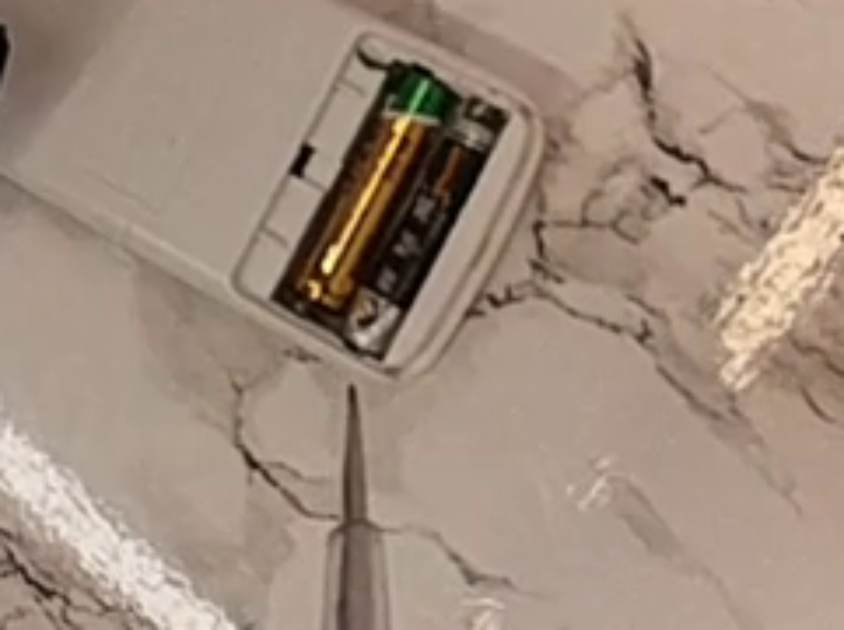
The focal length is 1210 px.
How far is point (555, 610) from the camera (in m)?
0.195
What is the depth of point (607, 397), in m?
0.197
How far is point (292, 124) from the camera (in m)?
0.199
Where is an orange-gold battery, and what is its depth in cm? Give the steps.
Pixel: (362, 208)
Edges: (307, 313), (429, 73)
Span in the image = √((429 - 307)² + (313 - 73)²) = 269 px
Real span ≈ 4.4 cm
Distance from the camera = focal length × real span / span in the image = 1210 × 4.4 / 269 = 19.8 cm
